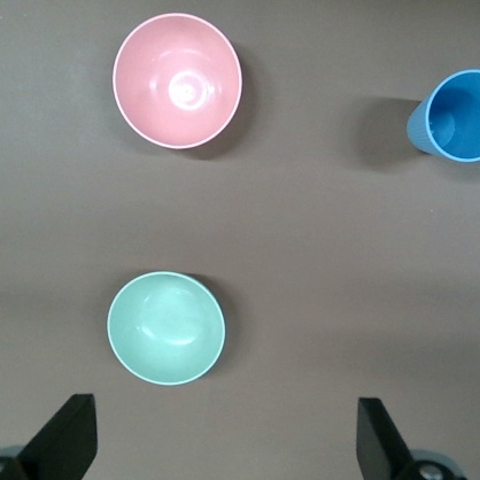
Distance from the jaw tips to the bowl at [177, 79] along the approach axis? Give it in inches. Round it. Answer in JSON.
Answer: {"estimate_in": 15}
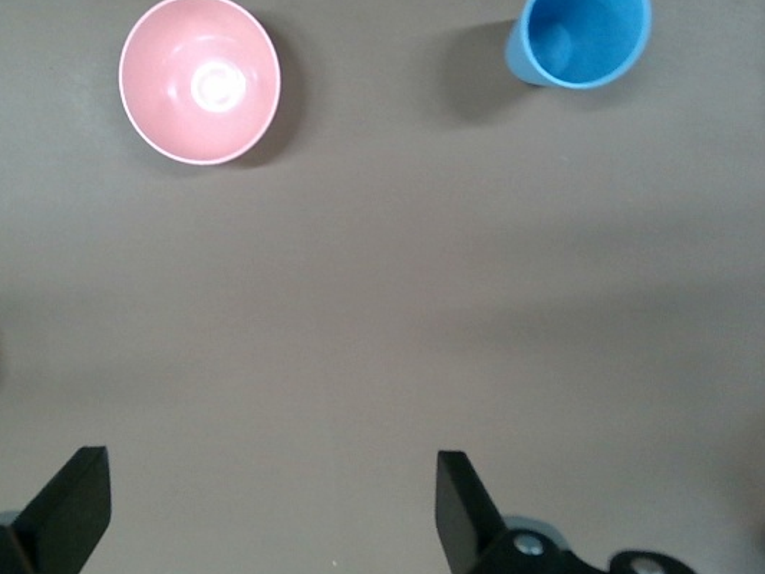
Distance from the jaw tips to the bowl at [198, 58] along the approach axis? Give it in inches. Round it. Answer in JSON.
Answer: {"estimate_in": 14}
